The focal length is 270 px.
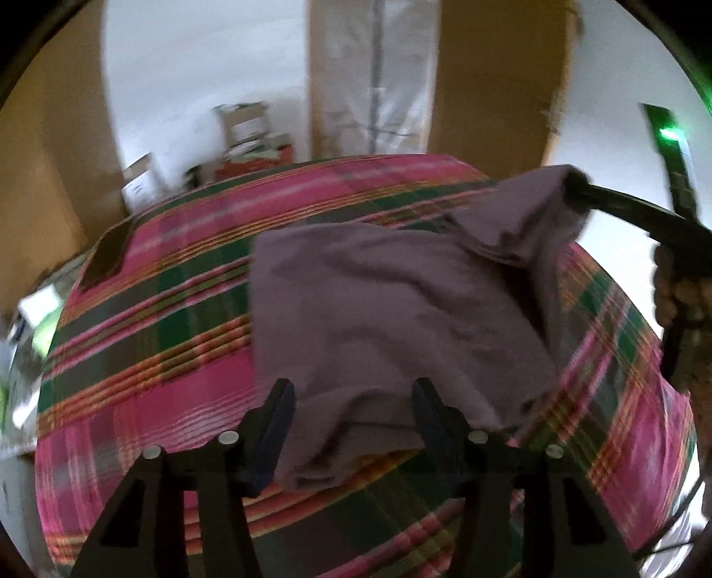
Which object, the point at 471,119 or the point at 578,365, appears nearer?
the point at 578,365

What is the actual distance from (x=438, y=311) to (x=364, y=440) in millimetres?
100

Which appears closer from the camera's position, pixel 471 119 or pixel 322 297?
pixel 322 297

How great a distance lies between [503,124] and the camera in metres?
0.856

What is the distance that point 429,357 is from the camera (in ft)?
0.492

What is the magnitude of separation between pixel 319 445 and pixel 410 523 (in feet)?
0.255

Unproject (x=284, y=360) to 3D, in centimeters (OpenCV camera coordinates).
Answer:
(-4.3, 3.0, 16.5)

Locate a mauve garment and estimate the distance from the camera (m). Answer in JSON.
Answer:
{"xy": [392, 306], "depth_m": 0.180}

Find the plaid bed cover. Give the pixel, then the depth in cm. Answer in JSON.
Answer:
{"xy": [169, 320], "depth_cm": 20.8}

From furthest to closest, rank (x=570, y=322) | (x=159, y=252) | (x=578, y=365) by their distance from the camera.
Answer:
(x=159, y=252) > (x=570, y=322) > (x=578, y=365)

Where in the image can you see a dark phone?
[107,253]

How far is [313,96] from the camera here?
968 mm

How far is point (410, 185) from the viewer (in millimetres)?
388

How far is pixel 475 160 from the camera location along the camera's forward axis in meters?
1.151

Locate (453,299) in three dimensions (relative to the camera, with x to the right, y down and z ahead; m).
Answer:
(0.071, -0.009, 0.183)

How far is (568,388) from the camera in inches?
6.69

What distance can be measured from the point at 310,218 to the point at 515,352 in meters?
0.263

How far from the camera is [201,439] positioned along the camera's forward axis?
0.146 metres

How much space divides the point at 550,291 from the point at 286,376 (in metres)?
0.200

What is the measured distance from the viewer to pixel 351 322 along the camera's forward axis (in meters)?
0.174
